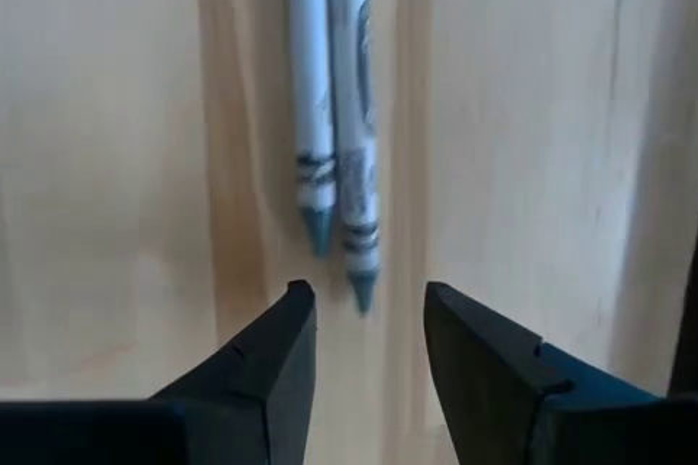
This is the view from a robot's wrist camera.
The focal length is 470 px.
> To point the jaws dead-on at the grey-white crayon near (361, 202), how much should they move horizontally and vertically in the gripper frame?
left by 0.4 centimeters / up by 2.2 centimeters
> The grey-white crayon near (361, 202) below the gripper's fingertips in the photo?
no
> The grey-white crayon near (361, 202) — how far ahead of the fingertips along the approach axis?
0.8 centimeters
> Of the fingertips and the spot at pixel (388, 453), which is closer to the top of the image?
the fingertips
